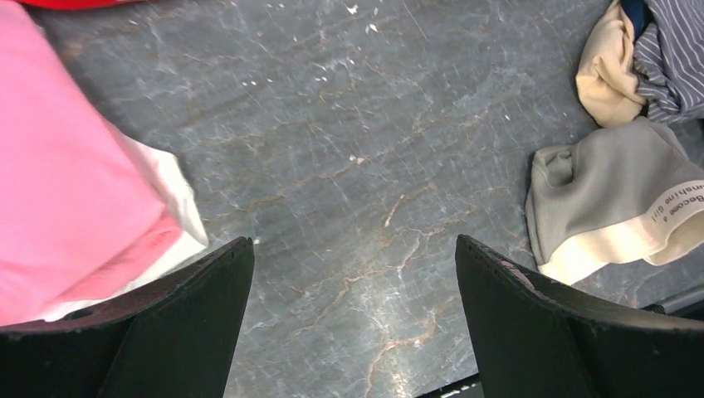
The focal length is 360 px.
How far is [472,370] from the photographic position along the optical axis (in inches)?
12.53

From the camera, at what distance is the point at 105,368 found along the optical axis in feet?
0.200

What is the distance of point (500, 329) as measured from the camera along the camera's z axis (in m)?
0.101

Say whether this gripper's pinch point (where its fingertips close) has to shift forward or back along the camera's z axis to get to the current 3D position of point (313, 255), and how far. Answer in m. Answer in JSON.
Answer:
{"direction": "forward", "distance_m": 0.146}

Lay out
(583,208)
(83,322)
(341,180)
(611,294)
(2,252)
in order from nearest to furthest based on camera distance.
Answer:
1. (83,322)
2. (2,252)
3. (341,180)
4. (583,208)
5. (611,294)

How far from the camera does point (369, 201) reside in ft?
1.027

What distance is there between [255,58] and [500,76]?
0.786 ft

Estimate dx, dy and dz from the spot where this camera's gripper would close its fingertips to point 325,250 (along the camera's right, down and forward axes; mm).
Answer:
(-24, 24, 149)

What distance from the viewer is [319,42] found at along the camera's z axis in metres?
0.319

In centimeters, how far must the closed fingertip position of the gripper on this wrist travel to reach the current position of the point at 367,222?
16.1

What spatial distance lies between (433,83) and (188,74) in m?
0.217

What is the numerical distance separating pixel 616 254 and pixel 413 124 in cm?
22.0

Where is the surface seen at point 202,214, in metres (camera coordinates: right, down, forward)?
(-0.121, 0.011, 0.278)

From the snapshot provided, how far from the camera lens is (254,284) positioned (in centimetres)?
28.2

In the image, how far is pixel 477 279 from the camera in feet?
0.392

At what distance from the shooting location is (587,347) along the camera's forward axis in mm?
63

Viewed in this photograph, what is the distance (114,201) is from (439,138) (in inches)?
10.39

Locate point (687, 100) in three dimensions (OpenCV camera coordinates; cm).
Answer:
(34.0, -10.3, 36.6)

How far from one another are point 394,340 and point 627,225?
230 mm

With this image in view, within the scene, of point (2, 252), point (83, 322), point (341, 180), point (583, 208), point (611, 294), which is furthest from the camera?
point (611, 294)

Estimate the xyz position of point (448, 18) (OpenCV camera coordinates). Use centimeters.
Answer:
(9.1, -18.2, 35.6)

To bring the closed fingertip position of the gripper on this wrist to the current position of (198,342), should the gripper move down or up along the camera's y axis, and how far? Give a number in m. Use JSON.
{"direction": "down", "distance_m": 0.020}

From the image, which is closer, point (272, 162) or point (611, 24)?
point (272, 162)

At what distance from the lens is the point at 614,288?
14.45 inches

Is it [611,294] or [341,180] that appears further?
[611,294]

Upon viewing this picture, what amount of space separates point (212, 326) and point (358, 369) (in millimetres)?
219

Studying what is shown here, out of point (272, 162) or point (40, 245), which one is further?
point (272, 162)
